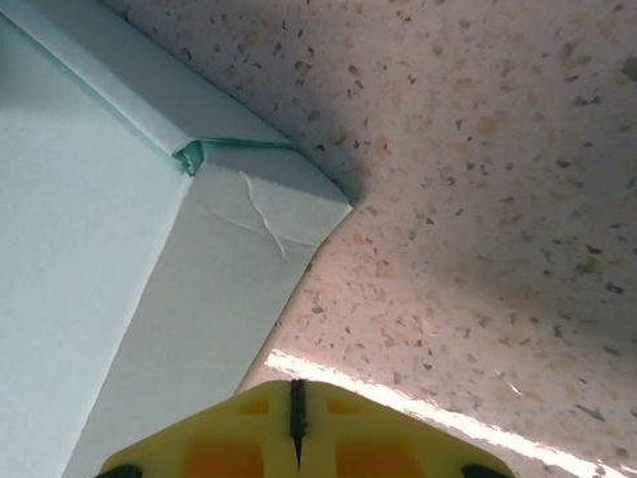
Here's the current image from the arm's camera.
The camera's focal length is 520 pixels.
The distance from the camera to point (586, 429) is 111 millimeters.
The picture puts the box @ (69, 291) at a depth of 122 millimeters.
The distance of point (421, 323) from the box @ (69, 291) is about 85 millimeters.
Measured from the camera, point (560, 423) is 113 millimeters away.
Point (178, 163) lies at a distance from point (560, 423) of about 96 millimeters.
